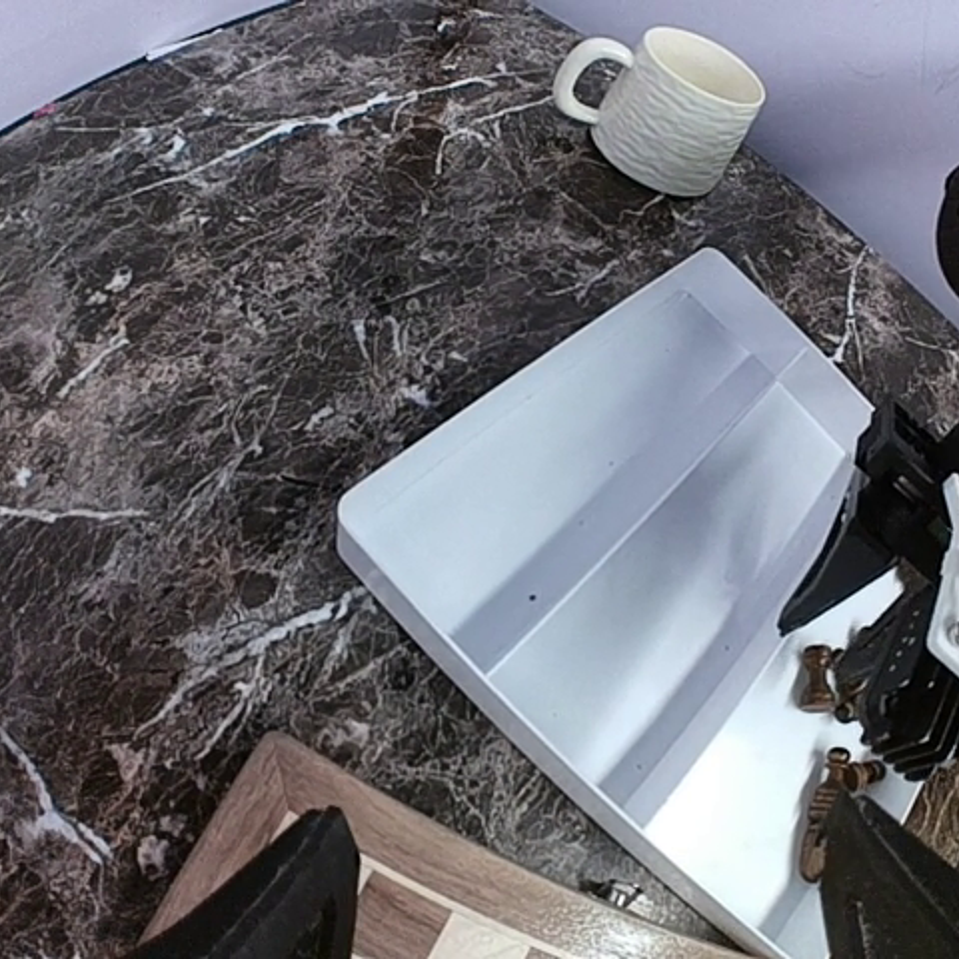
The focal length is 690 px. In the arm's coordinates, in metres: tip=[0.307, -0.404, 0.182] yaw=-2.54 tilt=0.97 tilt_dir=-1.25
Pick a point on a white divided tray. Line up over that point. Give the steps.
White divided tray: pixel (594, 544)
Spot straight below the gripper: (436, 830)
Error right in the image ~ 0.068 m
Error up in the image ~ 0.123 m
Image right, in the arm's axes = (cos(yaw), sin(yaw)) = (cos(-2.54), sin(-2.54)) = (-0.824, -0.566)
Image up, in the arm's axes = (-sin(yaw), cos(yaw)) = (0.566, -0.824)
Move = error right * image right + error up * image up = 0.068 * (-0.824, -0.566) + 0.123 * (0.566, -0.824) = (0.014, -0.140) m
Target = tip + move = (0.307, -0.404) + (0.014, -0.140) = (0.321, -0.544) m
Length of the move = sqrt(0.014**2 + (-0.140)**2) = 0.141 m
Lined up before moving (within 0.02 m)? 0.141 >= 0.02, so no
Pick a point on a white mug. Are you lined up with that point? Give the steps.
White mug: pixel (678, 110)
Spot straight below the gripper: (436, 830)
Error right in the image ~ 0.105 m
Error up in the image ~ 0.390 m
Image right, in the arm's axes = (cos(yaw), sin(yaw)) = (cos(-2.54), sin(-2.54)) = (-0.824, -0.566)
Image up, in the arm's axes = (-sin(yaw), cos(yaw)) = (0.566, -0.824)
Move = error right * image right + error up * image up = 0.105 * (-0.824, -0.566) + 0.390 * (0.566, -0.824) = (0.134, -0.381) m
Target = tip + move = (0.307, -0.404) + (0.134, -0.381) = (0.441, -0.785) m
Length of the move = sqrt(0.134**2 + (-0.381)**2) = 0.404 m
Lined up (within 0.02 m)? 0.404 >= 0.02, so no
